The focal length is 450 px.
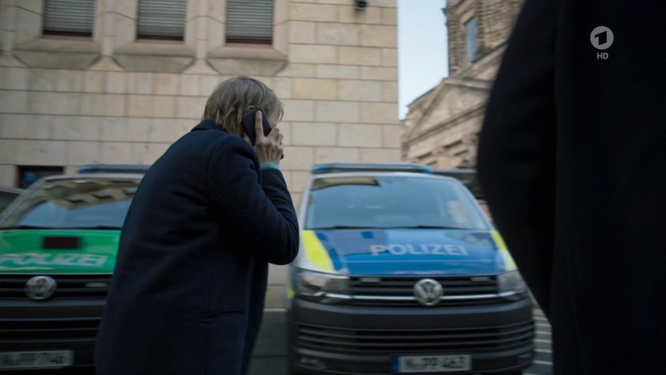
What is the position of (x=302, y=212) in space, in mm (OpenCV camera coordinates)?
(-297, 249, 4418)

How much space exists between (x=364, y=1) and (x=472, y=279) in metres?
8.36

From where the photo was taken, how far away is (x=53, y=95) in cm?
973

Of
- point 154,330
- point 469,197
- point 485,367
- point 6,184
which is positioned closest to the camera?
point 154,330

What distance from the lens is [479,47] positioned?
28062 mm

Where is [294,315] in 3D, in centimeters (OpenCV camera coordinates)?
(-30, 99, 346)

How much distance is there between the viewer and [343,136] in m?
10.1

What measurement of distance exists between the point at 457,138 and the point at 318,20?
16.9 m

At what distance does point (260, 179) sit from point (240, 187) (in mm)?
203

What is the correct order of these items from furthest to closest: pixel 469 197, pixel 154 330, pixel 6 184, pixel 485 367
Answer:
pixel 6 184 → pixel 469 197 → pixel 485 367 → pixel 154 330

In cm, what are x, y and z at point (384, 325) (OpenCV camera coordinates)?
(37, 100, 325)

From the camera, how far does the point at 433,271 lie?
342 centimetres

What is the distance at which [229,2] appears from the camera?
10688 millimetres

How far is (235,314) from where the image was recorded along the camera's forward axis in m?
1.50

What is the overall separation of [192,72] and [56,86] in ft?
9.59

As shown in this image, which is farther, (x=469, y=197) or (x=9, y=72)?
(x=9, y=72)

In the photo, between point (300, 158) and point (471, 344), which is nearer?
point (471, 344)

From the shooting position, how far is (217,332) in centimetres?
143

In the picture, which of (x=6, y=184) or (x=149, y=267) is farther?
(x=6, y=184)

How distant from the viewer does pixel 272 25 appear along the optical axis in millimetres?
10734

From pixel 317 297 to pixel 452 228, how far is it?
1.56 meters

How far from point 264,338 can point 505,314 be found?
10.6 ft

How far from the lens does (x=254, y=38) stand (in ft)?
35.0
